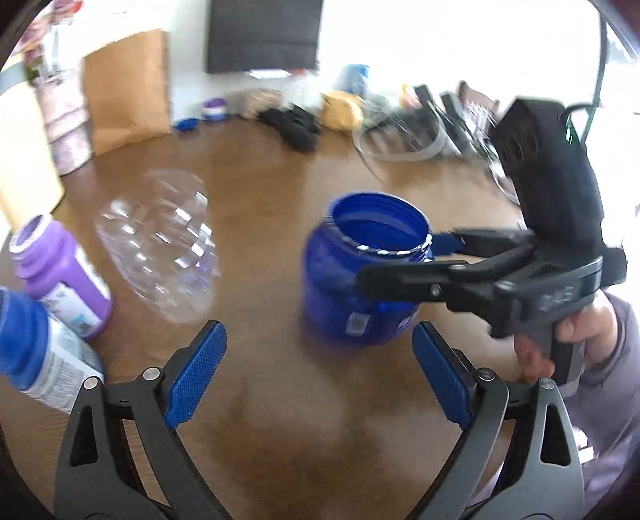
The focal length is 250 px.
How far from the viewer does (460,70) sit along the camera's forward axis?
2.173 ft

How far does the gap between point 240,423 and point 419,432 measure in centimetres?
12.1

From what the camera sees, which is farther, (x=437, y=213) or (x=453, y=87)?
(x=453, y=87)

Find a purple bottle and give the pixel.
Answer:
(60, 275)

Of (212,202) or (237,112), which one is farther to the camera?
(237,112)

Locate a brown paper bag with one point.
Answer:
(128,88)

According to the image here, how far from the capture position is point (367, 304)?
0.428 ft

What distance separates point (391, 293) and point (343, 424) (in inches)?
3.71

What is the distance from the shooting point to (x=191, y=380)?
0.073m

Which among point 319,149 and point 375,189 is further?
point 319,149

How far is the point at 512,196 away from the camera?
407mm

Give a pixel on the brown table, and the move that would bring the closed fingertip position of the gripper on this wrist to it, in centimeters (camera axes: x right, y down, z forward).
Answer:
[279, 400], offset (-2.4, 5.9, 0.9)

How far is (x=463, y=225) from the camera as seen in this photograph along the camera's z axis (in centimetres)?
31.0

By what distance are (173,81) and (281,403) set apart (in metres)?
0.654

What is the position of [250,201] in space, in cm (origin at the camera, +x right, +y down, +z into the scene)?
(-7.9, -6.3, 27.8)

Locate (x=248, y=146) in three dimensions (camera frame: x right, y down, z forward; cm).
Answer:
(-12.2, -19.2, 39.2)

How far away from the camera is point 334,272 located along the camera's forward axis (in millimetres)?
135

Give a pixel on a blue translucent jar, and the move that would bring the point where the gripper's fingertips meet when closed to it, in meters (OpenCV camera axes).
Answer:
[360,280], offset (0.022, -0.022, -0.007)

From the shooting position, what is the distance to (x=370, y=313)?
13.3 cm

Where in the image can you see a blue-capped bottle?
[36, 352]

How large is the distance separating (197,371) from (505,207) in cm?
54.9

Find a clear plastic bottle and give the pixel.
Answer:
[159,244]

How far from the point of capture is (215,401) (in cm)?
13.0
